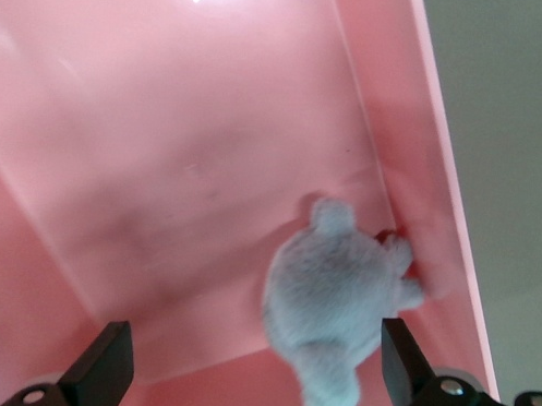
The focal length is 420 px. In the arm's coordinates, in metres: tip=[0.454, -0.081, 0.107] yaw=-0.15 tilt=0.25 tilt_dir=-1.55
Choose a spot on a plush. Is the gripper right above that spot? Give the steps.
Plush: pixel (336, 306)
Going straight down, the gripper lands at: (258, 204)
Error right in the picture ≈ 0.040 m
Error up in the picture ≈ -0.029 m
Picture right, in the arm's axes = (cos(yaw), sin(yaw)) = (cos(-0.15), sin(-0.15)) = (0.989, -0.149)
Picture up, in the arm's axes = (-sin(yaw), cos(yaw)) = (0.149, 0.989)
Move = error right × picture right + error up × picture up = 0.040 × (0.989, -0.149) + (-0.029) × (0.149, 0.989) = (0.035, -0.035) m
Target = tip + move = (0.454, -0.081) + (0.035, -0.035) = (0.489, -0.116) m
Distance to move = √(0.035² + (-0.035)²) = 0.049 m
Lined up (within 0.02 m)? 0.049 ≥ 0.02, so no
